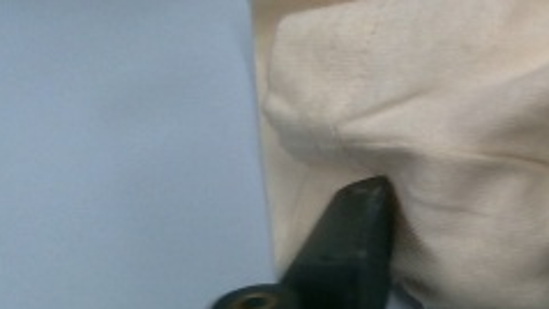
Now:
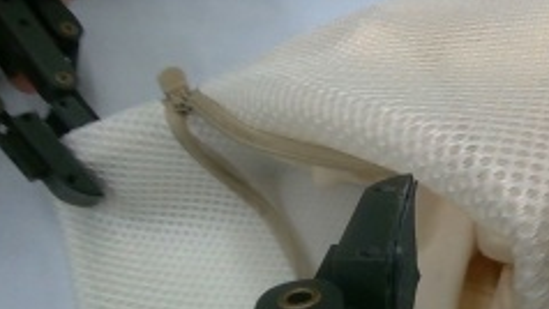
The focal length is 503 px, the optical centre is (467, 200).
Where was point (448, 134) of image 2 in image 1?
moved
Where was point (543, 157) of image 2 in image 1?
moved
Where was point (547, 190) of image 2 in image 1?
moved
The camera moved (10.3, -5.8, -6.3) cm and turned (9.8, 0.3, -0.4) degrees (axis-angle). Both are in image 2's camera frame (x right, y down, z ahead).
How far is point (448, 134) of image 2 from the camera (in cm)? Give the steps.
Same point in image 1: it moved, so can't triangulate
Depth by eye ≈ 12.7 cm
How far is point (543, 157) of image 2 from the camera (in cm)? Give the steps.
Same point in image 1: it moved, so can't triangulate
Depth by eye ≈ 12.6 cm
